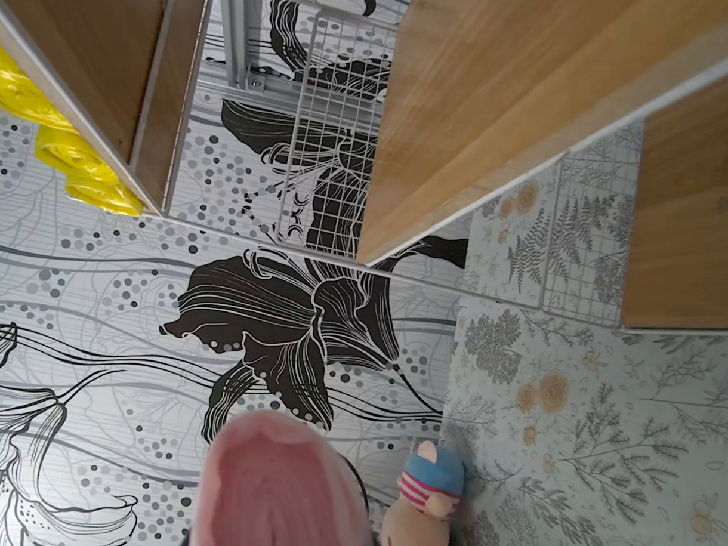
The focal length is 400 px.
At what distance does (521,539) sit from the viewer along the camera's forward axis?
45.3 centimetres

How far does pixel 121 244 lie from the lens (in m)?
0.59

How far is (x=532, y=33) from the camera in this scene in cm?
14.8

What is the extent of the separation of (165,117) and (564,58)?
0.24 m

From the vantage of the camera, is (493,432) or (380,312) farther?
(380,312)

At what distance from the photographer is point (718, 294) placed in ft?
1.08

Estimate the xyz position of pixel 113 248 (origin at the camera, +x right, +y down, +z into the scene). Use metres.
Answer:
(-0.409, -0.039, 0.590)

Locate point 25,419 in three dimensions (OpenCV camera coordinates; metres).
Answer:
(-0.531, 0.214, 0.524)

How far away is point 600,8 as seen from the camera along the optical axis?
11.9 cm

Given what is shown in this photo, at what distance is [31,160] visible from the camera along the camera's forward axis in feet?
1.86

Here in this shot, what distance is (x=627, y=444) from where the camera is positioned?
37.5cm

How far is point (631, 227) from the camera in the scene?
409 millimetres

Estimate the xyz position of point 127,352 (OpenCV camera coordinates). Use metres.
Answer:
(-0.383, 0.120, 0.581)

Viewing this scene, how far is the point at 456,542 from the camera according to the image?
0.55m

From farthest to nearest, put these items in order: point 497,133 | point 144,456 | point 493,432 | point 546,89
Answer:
point 144,456
point 493,432
point 497,133
point 546,89

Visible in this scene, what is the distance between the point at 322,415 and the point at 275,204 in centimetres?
34.5

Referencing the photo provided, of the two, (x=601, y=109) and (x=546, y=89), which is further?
(x=546, y=89)

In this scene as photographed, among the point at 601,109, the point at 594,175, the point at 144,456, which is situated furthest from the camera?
the point at 144,456

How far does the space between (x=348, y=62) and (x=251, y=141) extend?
0.19 metres

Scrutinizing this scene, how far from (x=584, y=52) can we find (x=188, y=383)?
63.5cm

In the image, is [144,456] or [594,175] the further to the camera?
[144,456]

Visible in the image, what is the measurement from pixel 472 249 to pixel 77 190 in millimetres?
560
